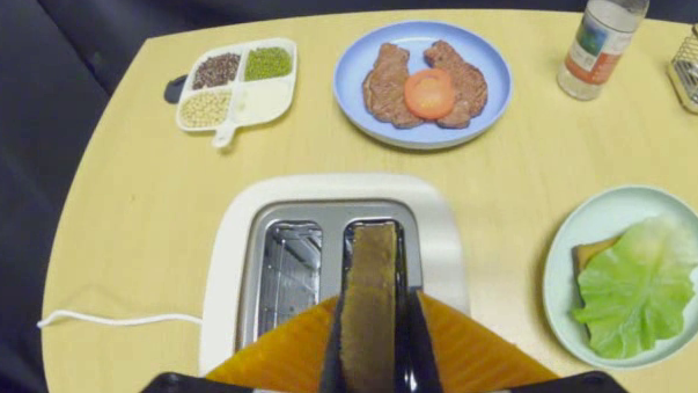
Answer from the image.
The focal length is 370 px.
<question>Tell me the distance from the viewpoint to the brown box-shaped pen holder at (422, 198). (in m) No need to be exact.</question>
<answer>Brown box-shaped pen holder not found.</answer>
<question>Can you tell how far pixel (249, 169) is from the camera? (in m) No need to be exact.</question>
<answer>0.40</answer>
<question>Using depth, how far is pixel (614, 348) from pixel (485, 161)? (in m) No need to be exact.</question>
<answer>0.26</answer>
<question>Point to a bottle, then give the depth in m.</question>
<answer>(605, 22), 0.27 metres</answer>
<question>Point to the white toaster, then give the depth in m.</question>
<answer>(233, 234), 0.17 metres</answer>
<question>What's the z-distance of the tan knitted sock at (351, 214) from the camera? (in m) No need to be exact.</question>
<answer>Not found.</answer>
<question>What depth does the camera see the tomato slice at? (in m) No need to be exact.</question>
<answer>0.38</answer>
